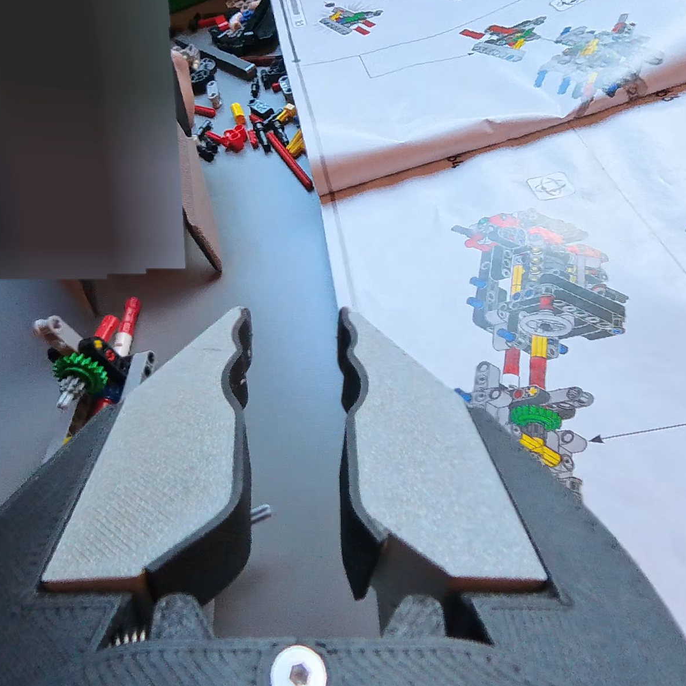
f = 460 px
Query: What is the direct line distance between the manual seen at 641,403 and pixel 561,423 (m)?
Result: 0.025m
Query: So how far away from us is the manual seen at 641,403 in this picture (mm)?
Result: 160mm
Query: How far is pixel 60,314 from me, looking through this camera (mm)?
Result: 249mm
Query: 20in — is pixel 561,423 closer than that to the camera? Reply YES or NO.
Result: YES
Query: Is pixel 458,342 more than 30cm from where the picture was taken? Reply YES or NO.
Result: NO
